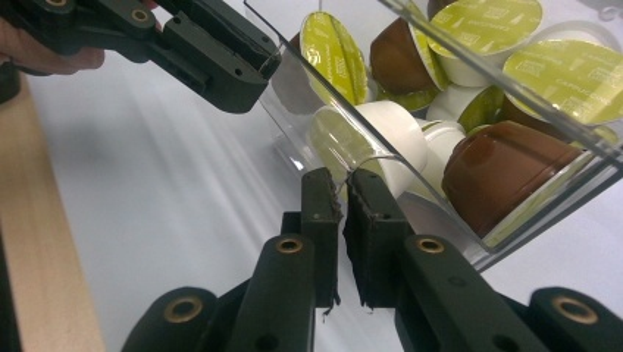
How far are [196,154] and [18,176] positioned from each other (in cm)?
14.2

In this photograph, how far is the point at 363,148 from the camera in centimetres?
10.6

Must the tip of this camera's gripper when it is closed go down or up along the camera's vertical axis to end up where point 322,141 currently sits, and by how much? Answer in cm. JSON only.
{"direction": "up", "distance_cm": 1.9}

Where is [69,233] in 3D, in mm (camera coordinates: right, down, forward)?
(-164, 40, 215)

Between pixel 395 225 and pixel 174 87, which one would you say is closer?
pixel 395 225

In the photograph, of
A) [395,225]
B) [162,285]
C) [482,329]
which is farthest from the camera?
[162,285]

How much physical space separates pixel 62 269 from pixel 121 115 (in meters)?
0.119

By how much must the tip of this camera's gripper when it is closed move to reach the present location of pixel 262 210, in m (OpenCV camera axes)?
(-0.040, 0.016, 0.090)

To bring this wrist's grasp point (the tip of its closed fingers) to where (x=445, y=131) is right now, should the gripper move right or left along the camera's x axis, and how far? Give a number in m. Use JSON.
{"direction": "right", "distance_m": 0.053}

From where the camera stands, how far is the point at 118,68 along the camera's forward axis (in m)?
0.283

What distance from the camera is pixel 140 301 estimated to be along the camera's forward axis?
0.567 ft

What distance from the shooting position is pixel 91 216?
0.202 meters

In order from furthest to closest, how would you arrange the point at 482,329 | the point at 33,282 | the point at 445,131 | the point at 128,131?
the point at 128,131
the point at 33,282
the point at 445,131
the point at 482,329

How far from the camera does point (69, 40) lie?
10.2 centimetres

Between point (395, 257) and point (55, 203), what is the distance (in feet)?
0.841

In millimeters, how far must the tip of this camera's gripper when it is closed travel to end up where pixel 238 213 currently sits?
106

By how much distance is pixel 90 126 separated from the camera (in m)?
0.245

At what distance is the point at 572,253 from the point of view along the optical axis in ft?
0.606

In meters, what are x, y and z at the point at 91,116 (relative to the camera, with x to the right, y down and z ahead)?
(-0.173, -0.047, 0.251)

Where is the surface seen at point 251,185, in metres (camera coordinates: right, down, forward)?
(-0.039, 0.007, 0.213)

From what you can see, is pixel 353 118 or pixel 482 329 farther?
pixel 353 118

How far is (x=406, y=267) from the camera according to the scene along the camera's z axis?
6.6 centimetres

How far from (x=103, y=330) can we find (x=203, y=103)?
16.9 cm

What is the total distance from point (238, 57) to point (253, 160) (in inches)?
4.17

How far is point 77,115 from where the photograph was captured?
25.1cm

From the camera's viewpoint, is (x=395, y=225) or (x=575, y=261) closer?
(x=395, y=225)
